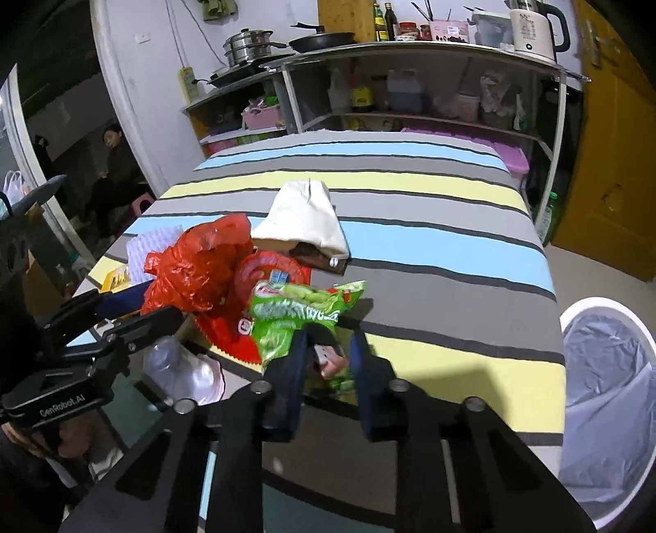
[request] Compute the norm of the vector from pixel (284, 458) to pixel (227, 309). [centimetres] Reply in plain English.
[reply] The segment joining pixel (284, 458) and pixel (227, 309) has a length of 9.3 cm.
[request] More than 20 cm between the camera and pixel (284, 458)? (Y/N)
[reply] N
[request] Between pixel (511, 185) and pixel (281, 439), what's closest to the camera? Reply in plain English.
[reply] In the comparison between pixel (511, 185) and pixel (281, 439), the closer to the camera is pixel (281, 439).
